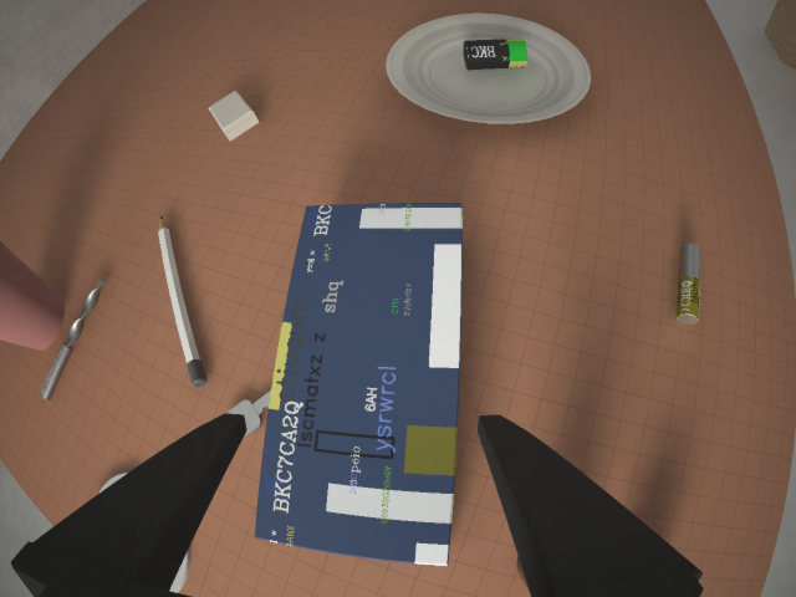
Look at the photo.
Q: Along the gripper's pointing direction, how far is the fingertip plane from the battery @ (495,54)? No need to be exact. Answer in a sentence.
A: The approach depth from the fingertips to the battery @ (495,54) is about 23 centimetres.
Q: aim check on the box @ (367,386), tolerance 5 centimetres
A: yes
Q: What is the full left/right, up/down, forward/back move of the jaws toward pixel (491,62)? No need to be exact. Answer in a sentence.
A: From the current fingertip position, pixel (491,62) is reached by moving 9 centimetres to the right, 17 centimetres up and 23 centimetres forward.
